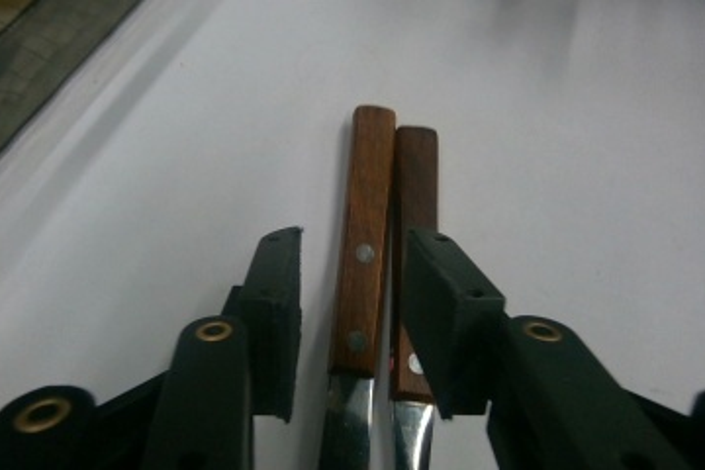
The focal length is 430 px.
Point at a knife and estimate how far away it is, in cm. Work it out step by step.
Position in the image: (359, 290)
Edge pixels: (337, 286), (384, 291)
Apparent size = √((384 - 337)² + (291 - 286)²) = 47 px
True size ≈ 1.4 cm
Depth = focal length · true size / apparent size = 430 · 1.4 / 47 = 12.8 cm
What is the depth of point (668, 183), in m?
0.17
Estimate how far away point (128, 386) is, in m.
0.12
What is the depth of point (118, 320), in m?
0.13
